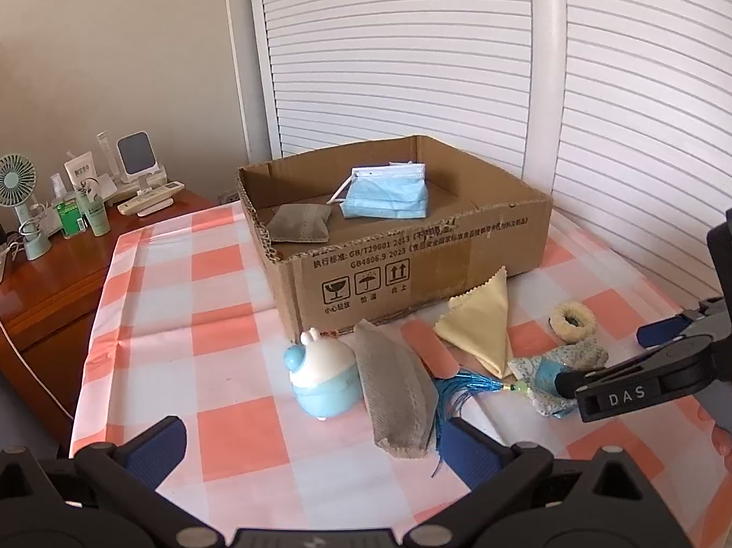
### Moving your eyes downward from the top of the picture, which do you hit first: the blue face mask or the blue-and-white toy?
The blue face mask

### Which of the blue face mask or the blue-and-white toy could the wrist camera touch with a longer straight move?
The blue face mask

